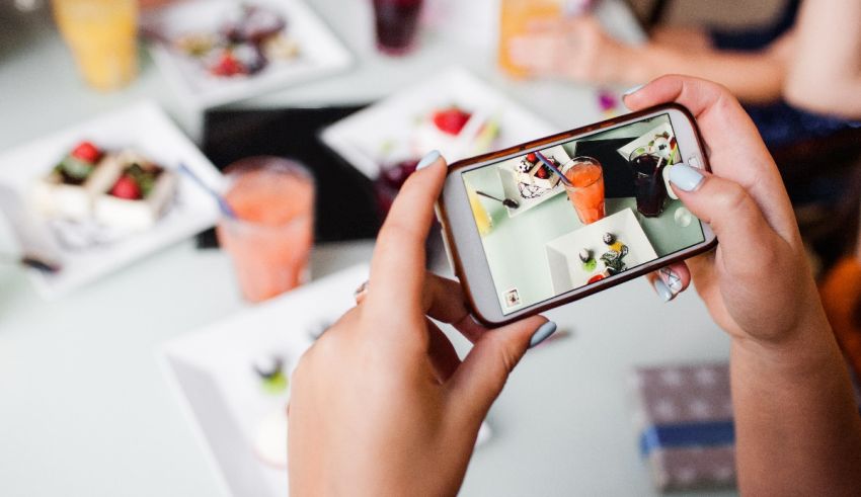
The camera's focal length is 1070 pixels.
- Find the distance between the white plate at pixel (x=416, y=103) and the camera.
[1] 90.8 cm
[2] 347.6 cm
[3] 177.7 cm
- 1
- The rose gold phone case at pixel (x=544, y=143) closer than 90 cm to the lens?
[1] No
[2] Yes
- 2
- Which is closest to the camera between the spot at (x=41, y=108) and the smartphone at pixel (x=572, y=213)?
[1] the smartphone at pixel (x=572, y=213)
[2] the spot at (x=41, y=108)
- 1
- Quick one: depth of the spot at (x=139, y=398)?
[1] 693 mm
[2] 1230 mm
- 1
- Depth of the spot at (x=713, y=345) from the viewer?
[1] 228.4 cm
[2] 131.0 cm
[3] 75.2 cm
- 3
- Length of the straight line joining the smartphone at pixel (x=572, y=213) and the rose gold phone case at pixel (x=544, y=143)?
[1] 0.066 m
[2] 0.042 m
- 2
